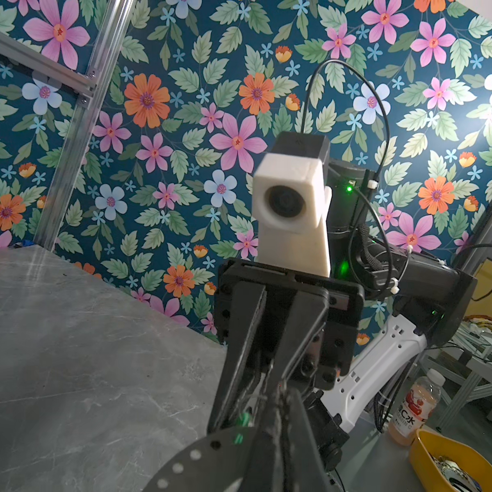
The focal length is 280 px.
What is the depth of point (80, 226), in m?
0.751
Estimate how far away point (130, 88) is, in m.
0.688
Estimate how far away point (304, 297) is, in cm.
16.6
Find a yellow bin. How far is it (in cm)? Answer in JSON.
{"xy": [475, 463], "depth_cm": 72.5}
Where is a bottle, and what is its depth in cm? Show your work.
Location: (423, 397)
Edges: (395, 441), (439, 372)
Apparent size = sqrt((439 - 395)**2 + (441 - 372)**2) = 82 px
Real size ~ 19.9 cm
Distance from the camera = focal length * real size / apparent size = 280 * 19.9 / 82 = 68.0 cm
